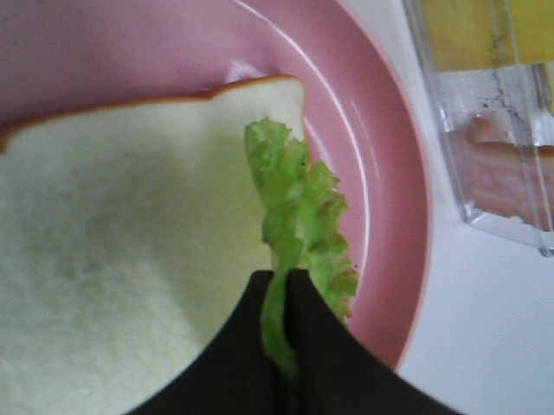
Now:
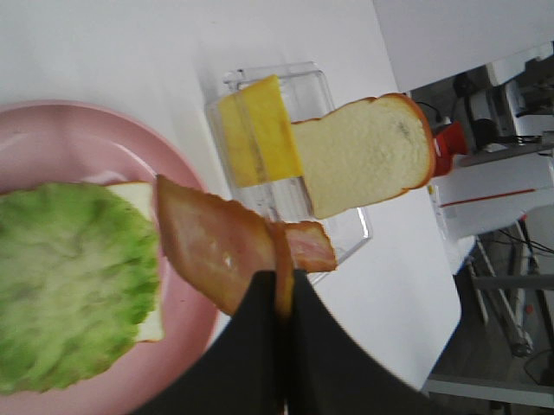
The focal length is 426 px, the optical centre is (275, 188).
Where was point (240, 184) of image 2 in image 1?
[445, 66]
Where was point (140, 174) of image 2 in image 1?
[280, 58]
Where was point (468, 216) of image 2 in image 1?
out of view
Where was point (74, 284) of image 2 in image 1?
[177, 284]
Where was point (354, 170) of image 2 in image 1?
out of view
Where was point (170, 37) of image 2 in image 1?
out of view
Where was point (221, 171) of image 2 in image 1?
[410, 41]
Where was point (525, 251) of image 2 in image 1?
out of view
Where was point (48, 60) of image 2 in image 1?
out of view
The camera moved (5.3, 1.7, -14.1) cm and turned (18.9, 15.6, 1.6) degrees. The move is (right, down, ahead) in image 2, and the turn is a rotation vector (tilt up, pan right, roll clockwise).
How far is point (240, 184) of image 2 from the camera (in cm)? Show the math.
In image 1: (445, 66)
Lens distortion: small
Without the rotation = (445, 66) rotated by (-18.9, -15.6, -1.6) degrees = (315, 211)
Parallax in x = 315 - 240 = 75 px
Pixels from centre = 315 - 275 = 40 px
Depth = (focal length * move right - pixels from centre * move ahead) / parallax = (426 * 5.3 - 40 * (-14.1)) / 75 = (2257.8 - (-564)) / 75 = 2821.8 / 75 = 37.6 cm
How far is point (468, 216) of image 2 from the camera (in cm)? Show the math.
In image 1: out of view, so can't triangulate
Depth by eye ~ 186.9 cm
